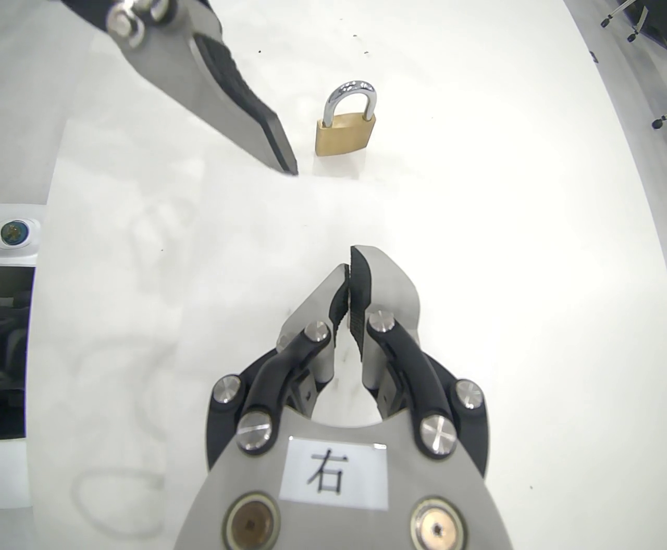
Q: please estimate depth for the brass padlock at 345,132
Options: 2.5 in | 4.2 in | 1.4 in | 7.3 in
A: 7.3 in
Q: distance camera the surface at 162,371
Options: 4.1 in | 6.0 in
A: 6.0 in
Q: Does the surface at 379,213 fall at a range of less than 12 in from the camera?
Options: Yes | No
A: Yes
Q: For the surface at 110,469 and the surface at 505,177, which is farther from the camera?
Options: the surface at 505,177 | the surface at 110,469
A: the surface at 505,177
Q: In three-dimensional space, how far apart are the surface at 162,371 and the brass padlock at 345,132?
Options: 8.3 in | 14.9 in | 4.6 in
A: 8.3 in
Q: Distance of the surface at 525,465 from the lens?
Options: 14.1 in | 3.3 in | 6.8 in | 1.6 in
A: 6.8 in
Q: Tell me how far into the scene the surface at 252,287 sits, measured from the camera.
Options: 10.3 in | 6.9 in
A: 6.9 in
